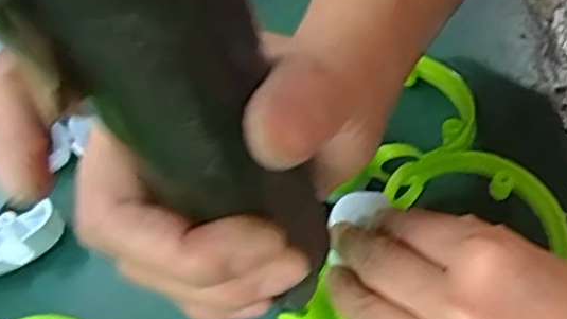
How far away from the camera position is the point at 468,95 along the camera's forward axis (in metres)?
0.345

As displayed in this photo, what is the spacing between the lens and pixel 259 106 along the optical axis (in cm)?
14.6

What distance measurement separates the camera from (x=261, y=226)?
0.561 feet

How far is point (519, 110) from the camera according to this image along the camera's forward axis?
1.202 ft

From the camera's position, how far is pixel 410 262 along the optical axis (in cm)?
21.9

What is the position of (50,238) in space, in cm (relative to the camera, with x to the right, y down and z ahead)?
(-11.4, 4.2, 36.4)

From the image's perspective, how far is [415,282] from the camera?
0.703ft

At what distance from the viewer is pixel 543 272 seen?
0.658 ft

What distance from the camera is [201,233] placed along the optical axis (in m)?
0.169

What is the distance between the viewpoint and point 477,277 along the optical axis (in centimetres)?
19.7
